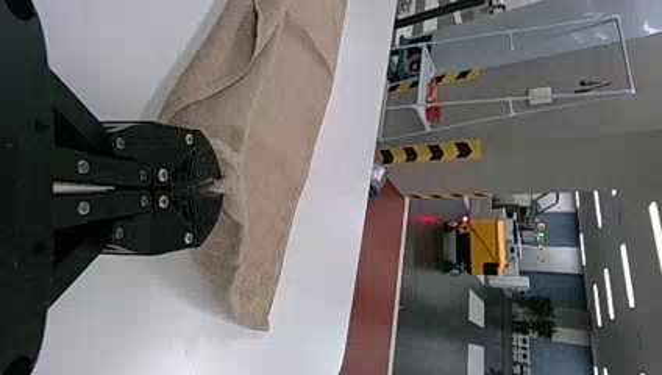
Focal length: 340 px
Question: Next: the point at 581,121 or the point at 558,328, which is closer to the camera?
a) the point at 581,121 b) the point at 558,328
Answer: a) the point at 581,121

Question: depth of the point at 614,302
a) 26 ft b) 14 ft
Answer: a) 26 ft

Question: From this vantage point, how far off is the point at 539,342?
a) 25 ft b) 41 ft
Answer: b) 41 ft

